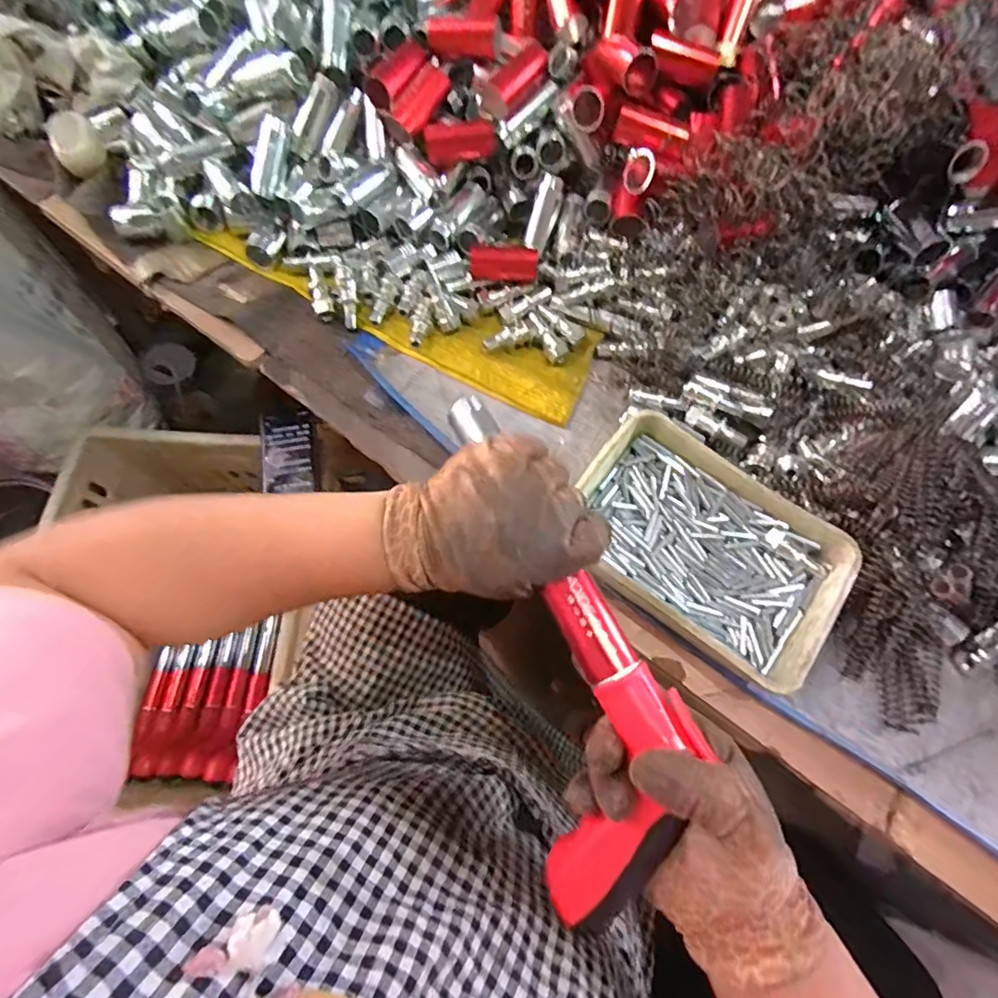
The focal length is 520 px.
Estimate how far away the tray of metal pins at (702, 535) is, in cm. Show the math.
Edge pixels: (584, 471), (831, 632)
Real size: about 22.4 cm
Size in pixels = sqrt((831 - 584)^2 + (632 - 471)^2) = 295 px
Distance from the camera = focal length * real size / size in pixels = 520 * 22.4 / 295 = 39.5 cm
